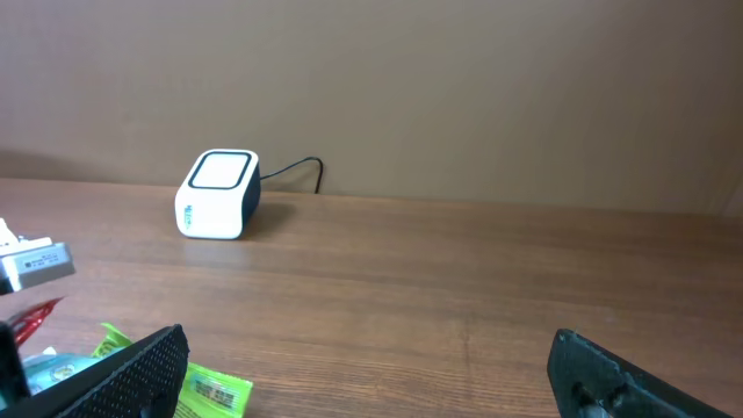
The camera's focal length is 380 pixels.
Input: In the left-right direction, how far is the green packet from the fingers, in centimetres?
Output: left by 11.7
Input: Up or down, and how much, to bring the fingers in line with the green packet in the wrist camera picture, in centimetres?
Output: down by 16.1
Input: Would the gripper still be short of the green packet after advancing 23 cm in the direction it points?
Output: no
